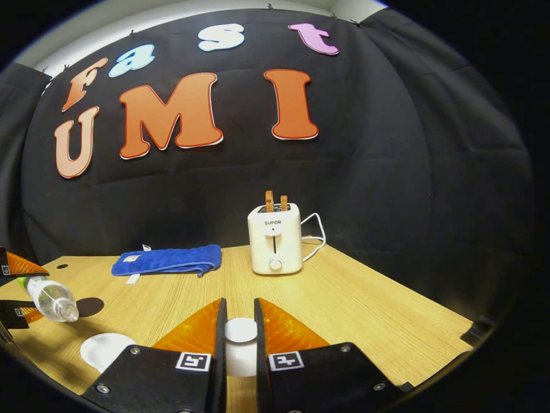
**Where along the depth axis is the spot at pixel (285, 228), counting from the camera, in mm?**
408 mm.

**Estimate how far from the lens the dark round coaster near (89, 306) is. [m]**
0.223 m.

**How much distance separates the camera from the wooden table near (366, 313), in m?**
0.245 m.

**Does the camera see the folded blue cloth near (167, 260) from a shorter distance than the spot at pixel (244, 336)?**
No.

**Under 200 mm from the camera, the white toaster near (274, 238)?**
No.

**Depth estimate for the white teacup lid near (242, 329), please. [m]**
0.102 m.

